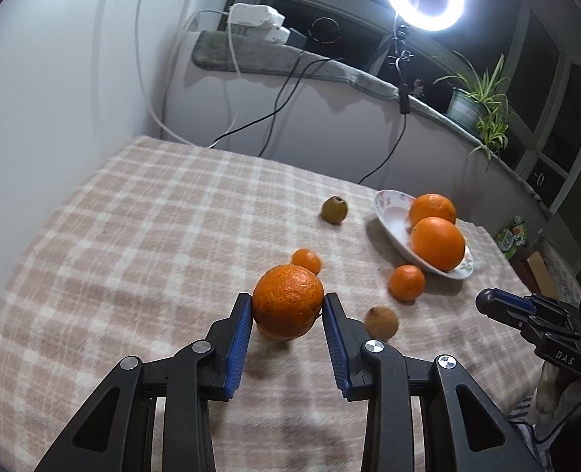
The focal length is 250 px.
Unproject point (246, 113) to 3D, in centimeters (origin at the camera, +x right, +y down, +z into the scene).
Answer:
(-9.1, -25.4, 46.2)

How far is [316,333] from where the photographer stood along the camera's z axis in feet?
0.584

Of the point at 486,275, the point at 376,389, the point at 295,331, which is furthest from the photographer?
the point at 486,275

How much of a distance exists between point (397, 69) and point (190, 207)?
512 mm

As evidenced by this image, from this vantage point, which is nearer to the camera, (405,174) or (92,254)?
(92,254)

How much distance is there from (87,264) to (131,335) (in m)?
0.077

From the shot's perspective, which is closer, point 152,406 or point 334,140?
point 152,406

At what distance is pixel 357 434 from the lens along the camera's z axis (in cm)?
12.0

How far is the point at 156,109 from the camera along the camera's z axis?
39.9cm

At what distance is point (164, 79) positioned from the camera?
375 millimetres

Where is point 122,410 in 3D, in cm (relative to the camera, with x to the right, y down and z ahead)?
(-4.5, 4.8, 4.2)

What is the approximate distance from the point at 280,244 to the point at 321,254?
4.5cm

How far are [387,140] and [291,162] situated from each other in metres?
0.231

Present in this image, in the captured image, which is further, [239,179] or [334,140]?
[334,140]

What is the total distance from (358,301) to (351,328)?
5.27 inches

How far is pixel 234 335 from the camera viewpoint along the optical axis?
8.5 centimetres

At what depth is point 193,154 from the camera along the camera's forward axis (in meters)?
0.326

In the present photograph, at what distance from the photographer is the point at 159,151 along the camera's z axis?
1.012 feet

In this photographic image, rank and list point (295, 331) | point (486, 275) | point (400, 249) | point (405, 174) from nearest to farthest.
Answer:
point (295, 331) < point (400, 249) < point (486, 275) < point (405, 174)

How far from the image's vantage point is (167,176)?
0.888 feet

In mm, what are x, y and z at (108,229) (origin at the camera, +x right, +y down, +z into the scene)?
(-169, -6, 184)

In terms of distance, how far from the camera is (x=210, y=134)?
48.3cm

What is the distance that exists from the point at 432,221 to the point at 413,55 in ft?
4.097
